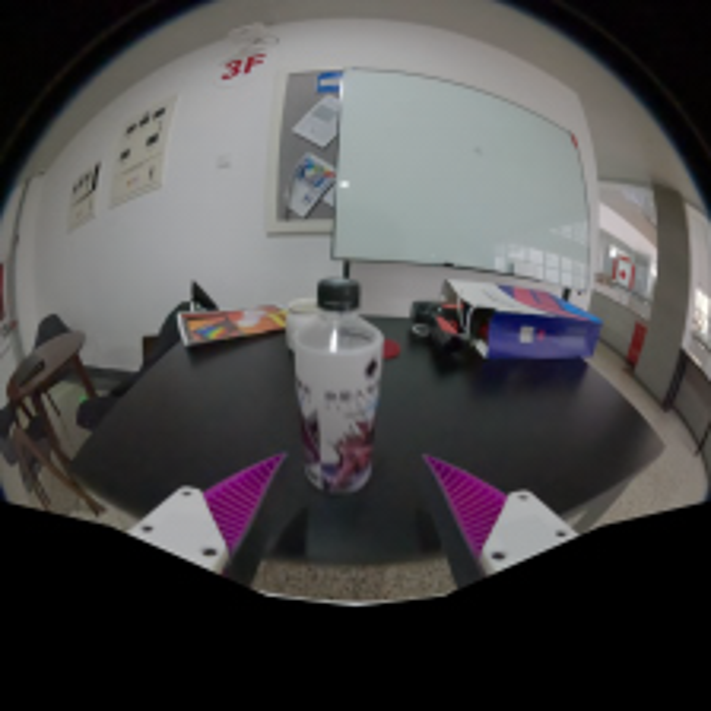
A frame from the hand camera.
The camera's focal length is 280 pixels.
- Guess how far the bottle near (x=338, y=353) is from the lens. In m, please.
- 0.179m.
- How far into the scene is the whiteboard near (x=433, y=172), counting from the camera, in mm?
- 826mm.
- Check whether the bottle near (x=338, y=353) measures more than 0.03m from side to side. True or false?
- True.
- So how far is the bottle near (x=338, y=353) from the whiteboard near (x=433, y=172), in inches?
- 38.2in.
